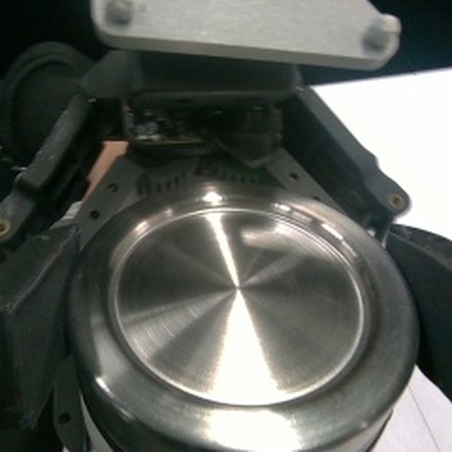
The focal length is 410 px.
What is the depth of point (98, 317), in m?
0.072
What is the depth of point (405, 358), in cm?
6.8
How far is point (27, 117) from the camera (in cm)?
22.6
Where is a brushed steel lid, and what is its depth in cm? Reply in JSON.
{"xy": [243, 326], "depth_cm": 7.1}
